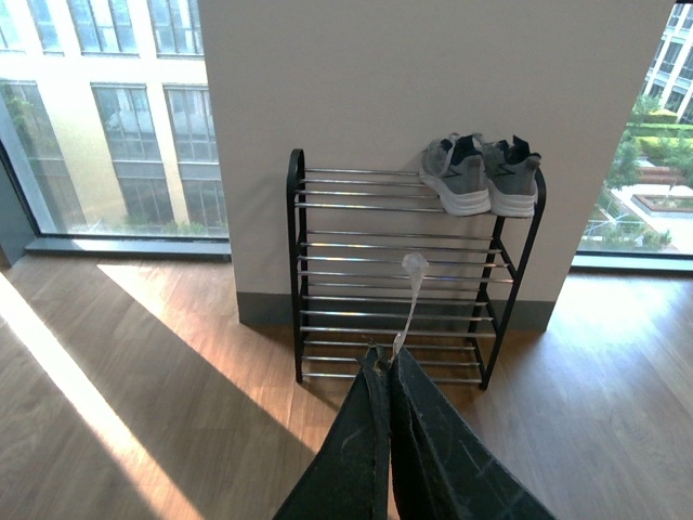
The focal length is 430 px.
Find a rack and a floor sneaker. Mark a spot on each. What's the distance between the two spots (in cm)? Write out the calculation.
Rack: at (338, 308), depth ≈ 120.8 cm
Floor sneaker: at (450, 170), depth ≈ 75.7 cm
Offset across the image ≈ 35.1 cm
Depth offset = 120.8 − 75.7 = 45.1 cm
Total distance = √(offset across the image² + depth offset²) = √(35.1² + 45.1²) = 57.1 cm
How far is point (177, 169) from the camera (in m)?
1.42
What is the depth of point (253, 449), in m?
0.89
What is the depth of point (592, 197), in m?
1.01
